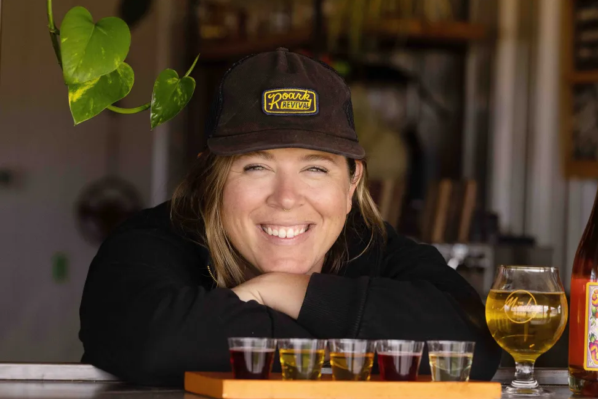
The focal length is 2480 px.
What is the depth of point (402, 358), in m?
2.670
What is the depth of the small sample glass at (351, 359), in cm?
265.5
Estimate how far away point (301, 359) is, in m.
2.651
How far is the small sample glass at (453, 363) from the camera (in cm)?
267.4
